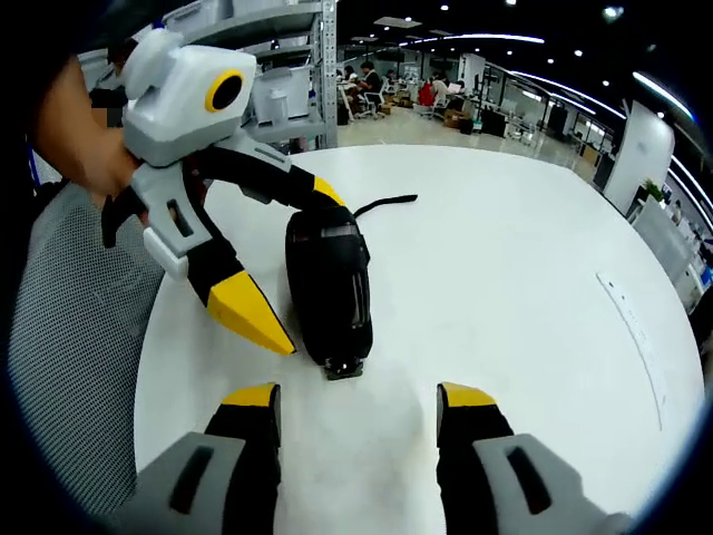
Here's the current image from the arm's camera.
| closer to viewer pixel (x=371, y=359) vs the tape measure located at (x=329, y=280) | the tape measure located at (x=329, y=280) |
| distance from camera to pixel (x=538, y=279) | 20.8 cm |
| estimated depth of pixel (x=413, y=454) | 11.4 cm |
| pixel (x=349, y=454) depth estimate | 11.6 cm |
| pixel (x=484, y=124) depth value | 335.5 cm |
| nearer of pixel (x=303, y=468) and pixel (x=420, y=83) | pixel (x=303, y=468) |
